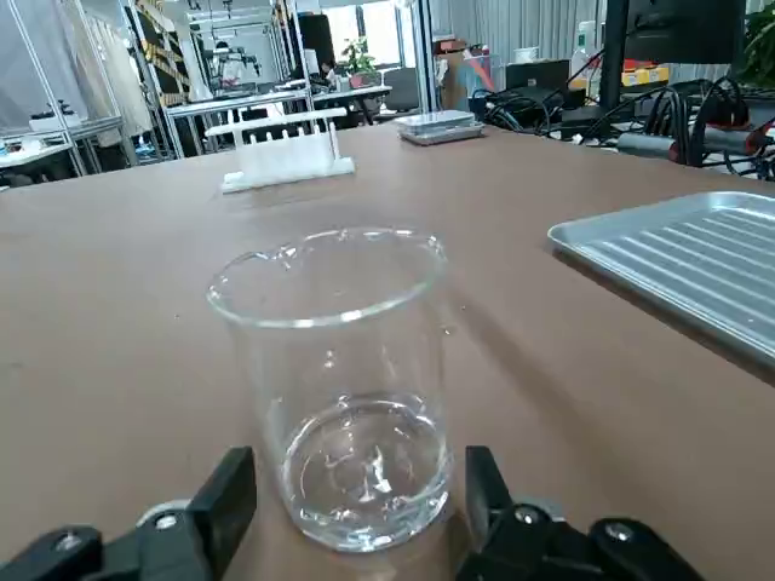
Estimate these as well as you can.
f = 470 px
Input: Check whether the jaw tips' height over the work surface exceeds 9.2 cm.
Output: No
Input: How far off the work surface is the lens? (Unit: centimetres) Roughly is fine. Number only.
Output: 15
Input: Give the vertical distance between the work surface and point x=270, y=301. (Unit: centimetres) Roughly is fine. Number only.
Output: 8
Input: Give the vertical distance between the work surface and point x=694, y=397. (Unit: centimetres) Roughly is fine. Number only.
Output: 0
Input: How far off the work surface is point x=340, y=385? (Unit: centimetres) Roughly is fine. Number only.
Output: 5
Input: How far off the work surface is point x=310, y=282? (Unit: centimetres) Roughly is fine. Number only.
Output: 8
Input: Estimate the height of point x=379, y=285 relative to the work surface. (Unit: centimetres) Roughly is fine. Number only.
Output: 9
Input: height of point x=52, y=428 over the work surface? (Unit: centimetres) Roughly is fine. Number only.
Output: 0
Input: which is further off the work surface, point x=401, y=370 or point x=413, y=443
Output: point x=401, y=370
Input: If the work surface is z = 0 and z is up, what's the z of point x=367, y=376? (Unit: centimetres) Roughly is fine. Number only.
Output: 5
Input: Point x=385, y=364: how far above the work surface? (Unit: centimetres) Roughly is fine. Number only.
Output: 5
